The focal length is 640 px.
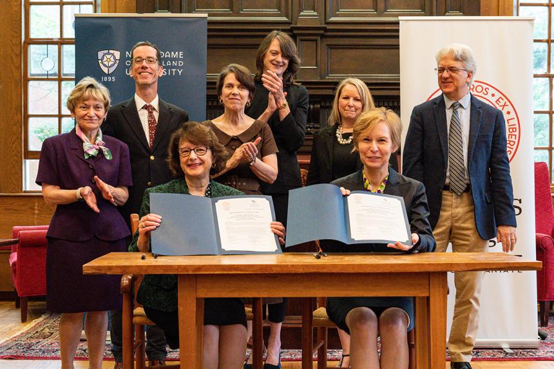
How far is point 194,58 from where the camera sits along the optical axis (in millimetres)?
4297

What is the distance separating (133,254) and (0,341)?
8.63 ft

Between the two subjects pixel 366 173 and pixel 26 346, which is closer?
pixel 366 173

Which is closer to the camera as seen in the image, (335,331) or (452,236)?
(452,236)

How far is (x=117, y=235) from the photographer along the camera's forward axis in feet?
9.89

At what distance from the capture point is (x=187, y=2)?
5844mm

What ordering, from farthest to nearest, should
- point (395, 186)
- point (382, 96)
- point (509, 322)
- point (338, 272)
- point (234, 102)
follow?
1. point (382, 96)
2. point (509, 322)
3. point (234, 102)
4. point (395, 186)
5. point (338, 272)

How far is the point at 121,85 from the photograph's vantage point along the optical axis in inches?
168

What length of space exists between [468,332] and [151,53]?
2312 mm

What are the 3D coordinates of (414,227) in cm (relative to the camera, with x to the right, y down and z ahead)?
(54, 17, 250)

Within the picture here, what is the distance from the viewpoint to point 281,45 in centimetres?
353

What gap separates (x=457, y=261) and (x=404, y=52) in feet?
7.76

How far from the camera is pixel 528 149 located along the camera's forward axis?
4.11m

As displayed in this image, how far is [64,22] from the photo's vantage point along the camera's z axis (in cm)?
638

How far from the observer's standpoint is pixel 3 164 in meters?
6.19

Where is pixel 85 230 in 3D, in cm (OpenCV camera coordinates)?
(-89, 21, 296)

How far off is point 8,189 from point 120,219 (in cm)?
361

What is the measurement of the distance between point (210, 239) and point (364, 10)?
4.17m

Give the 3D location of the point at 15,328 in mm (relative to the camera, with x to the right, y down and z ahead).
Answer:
(-1985, 1094, 4840)

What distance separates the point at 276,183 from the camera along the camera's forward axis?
347 cm

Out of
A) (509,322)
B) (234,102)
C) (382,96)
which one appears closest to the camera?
(234,102)

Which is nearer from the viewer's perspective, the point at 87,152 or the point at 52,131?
the point at 87,152

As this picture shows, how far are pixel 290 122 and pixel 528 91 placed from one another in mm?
1729
